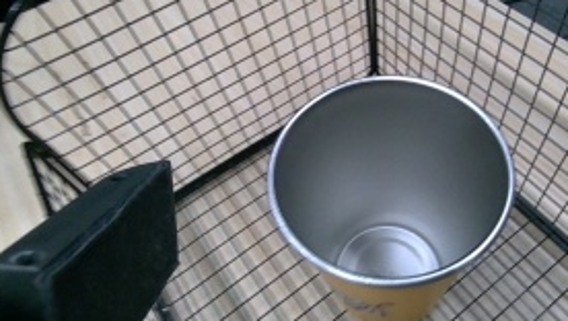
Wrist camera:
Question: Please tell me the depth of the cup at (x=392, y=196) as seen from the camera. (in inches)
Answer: 9.6 in from the camera.

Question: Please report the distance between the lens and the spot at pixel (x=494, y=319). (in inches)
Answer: Roughly 8.8 in.

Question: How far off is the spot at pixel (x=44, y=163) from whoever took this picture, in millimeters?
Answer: Roughly 234 mm.

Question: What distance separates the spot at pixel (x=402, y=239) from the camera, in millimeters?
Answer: Around 258 mm.

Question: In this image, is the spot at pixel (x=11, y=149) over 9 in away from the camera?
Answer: Yes

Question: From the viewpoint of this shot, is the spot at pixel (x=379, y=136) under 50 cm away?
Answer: Yes

